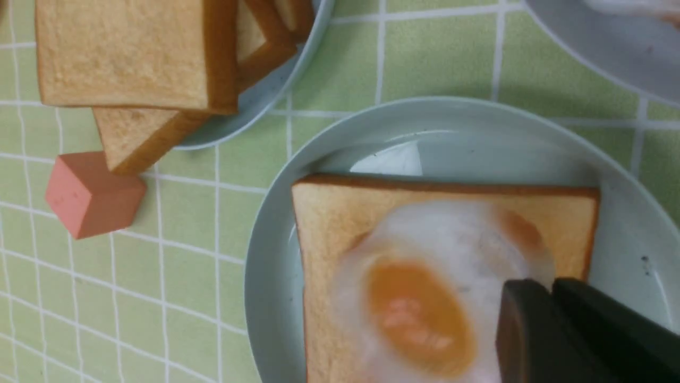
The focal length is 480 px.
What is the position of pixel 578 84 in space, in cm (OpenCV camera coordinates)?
(8.0, -4.0, 16.9)

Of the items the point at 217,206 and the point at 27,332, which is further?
the point at 27,332

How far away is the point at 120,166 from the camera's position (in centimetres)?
24.7

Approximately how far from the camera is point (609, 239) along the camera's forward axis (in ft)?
0.554

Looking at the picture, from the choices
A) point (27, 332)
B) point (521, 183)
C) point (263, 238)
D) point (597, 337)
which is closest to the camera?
point (597, 337)

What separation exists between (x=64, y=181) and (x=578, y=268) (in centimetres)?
27.2

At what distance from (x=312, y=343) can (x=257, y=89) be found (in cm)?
12.1

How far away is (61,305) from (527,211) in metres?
0.364

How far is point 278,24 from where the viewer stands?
0.201 meters

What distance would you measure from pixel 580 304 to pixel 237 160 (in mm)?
197

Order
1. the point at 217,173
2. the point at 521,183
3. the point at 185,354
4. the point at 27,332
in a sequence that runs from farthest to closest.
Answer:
1. the point at 27,332
2. the point at 185,354
3. the point at 217,173
4. the point at 521,183

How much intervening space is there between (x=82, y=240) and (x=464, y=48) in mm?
298

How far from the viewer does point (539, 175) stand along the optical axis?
17.7 centimetres

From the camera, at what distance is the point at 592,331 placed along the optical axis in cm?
9.4

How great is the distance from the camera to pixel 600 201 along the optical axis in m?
0.165

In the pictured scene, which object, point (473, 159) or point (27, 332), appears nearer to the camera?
point (473, 159)

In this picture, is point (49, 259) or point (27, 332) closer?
point (49, 259)

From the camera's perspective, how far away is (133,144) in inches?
9.39

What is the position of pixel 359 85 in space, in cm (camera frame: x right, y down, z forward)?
(0.4, -5.1, 21.3)

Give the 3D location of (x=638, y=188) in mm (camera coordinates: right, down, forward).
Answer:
(88, -4, 148)

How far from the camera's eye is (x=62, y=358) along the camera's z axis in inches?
15.32

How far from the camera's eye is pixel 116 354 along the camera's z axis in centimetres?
34.7
